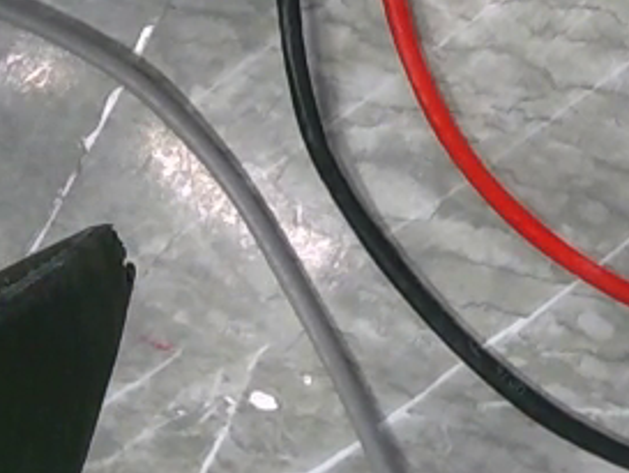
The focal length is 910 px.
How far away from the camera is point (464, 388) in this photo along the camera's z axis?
257mm

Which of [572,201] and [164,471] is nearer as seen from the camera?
[572,201]

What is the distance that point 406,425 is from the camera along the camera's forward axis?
0.864ft

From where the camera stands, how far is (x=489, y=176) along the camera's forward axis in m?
0.240

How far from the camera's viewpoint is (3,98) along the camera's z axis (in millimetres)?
285

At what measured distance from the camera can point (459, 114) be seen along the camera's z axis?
24.7 cm

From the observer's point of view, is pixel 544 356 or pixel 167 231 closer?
pixel 544 356

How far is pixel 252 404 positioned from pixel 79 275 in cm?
14.7

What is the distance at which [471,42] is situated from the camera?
0.243 metres

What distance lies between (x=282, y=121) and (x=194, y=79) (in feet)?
0.096

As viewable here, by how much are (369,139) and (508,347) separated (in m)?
0.069

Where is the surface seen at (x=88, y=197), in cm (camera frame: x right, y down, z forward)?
(-6.7, -1.2, 28.1)

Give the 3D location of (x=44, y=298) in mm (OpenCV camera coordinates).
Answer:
(-35, 8, 124)

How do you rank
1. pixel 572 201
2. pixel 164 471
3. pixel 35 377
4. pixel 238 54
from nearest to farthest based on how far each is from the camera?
1. pixel 35 377
2. pixel 572 201
3. pixel 238 54
4. pixel 164 471

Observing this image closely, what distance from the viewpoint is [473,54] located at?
0.243 meters

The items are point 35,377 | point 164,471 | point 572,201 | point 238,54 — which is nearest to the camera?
point 35,377

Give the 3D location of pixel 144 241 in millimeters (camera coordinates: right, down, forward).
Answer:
(-50, 1, 278)

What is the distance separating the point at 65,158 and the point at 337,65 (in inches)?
3.49

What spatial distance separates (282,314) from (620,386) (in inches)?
3.83

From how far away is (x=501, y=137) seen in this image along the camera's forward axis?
24.5 cm

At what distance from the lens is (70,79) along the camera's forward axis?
277 mm

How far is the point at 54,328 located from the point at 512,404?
157mm

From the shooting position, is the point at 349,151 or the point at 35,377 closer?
the point at 35,377
